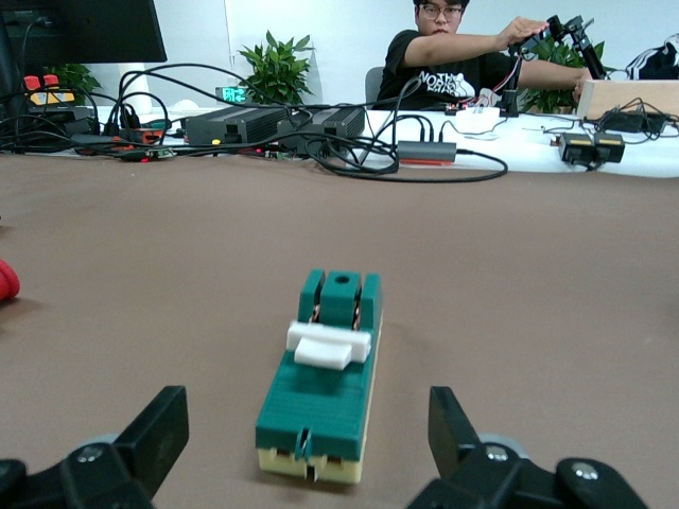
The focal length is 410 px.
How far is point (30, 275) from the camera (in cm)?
33.7
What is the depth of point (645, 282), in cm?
31.8
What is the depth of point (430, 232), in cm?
40.7
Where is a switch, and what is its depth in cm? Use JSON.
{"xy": [324, 382], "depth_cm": 18.5}
